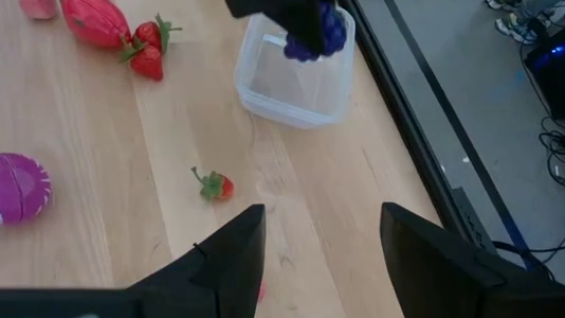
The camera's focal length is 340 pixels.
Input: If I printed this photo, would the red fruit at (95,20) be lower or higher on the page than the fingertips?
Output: higher
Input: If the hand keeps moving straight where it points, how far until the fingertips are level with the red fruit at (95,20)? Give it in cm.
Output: 25.9
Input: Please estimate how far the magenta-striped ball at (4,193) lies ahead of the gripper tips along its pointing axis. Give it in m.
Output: 0.126
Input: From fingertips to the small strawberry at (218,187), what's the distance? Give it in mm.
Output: 230
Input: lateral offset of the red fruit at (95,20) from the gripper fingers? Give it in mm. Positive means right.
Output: -200
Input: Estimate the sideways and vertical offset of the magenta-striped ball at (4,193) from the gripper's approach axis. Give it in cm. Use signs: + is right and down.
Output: -21.9, 5.4
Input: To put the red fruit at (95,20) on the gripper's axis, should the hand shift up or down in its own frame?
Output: up
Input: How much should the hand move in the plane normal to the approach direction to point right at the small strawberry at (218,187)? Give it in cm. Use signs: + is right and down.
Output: -7.9, 8.3
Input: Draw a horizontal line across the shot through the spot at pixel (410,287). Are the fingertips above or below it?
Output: above
